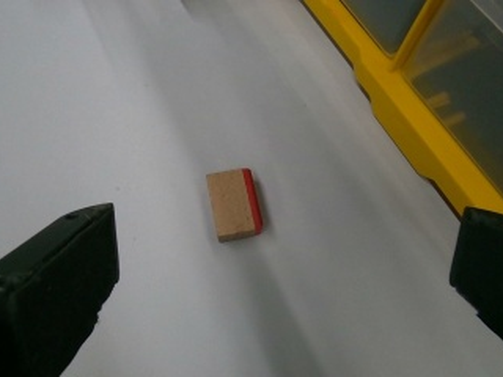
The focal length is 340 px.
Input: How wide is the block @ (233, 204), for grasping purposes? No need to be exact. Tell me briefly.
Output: Side to side, the width of the block @ (233, 204) is about 23mm.
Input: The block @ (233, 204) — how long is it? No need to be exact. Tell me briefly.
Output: Physically, the block @ (233, 204) is about 37mm in length.
